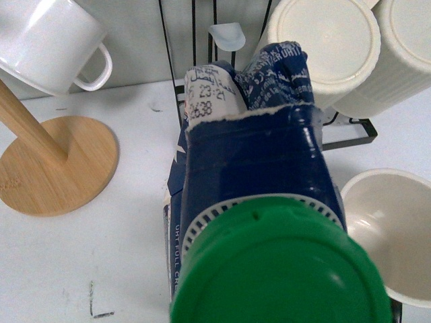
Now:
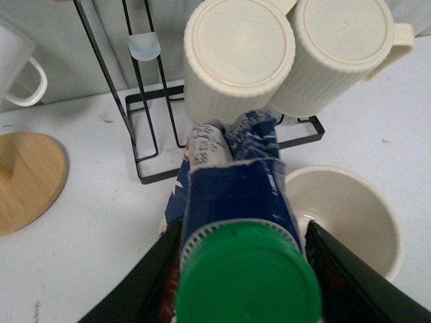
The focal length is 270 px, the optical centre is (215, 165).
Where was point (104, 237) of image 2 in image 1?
[154, 224]
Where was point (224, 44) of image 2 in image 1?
[308, 38]
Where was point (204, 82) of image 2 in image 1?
hidden
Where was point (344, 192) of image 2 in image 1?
[409, 197]
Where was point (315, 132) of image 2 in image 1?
[366, 135]
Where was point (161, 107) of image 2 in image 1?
hidden
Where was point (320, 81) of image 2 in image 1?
[396, 82]
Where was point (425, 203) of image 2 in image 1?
out of view
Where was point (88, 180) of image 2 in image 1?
[138, 167]
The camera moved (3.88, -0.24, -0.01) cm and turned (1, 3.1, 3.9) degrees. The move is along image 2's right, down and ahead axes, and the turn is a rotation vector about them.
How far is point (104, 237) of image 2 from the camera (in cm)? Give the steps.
In image 1: (154, 224)
Lens distortion: small
With the camera's turn undone = (154, 224) rotated by (-1, -3.1, -3.9) degrees = (143, 234)
Disparity in x = 143 - 104 = 39 px
Pixels from centre = 143 - 215 = -72 px
Depth = (focal length * move right - pixels from centre * move ahead) / disparity = (270 * 3.88 - (-72) * (-0.01)) / 39 = (1047.6 - 0.72) / 39 = 1046.88 / 39 = 26.8 cm
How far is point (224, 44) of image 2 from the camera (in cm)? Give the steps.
In image 1: (308, 38)
Lens distortion: small
With the camera's turn undone = (308, 38) rotated by (-1, -3.1, -3.9) degrees = (283, 40)
Disparity in x = 283 - 224 = 59 px
Pixels from centre = 283 - 215 = 68 px
Depth = (focal length * move right - pixels from centre * move ahead) / disparity = (270 * 3.88 - 68 * (-0.01)) / 59 = (1047.6 - (-0.68)) / 59 = 1048.28 / 59 = 17.8 cm
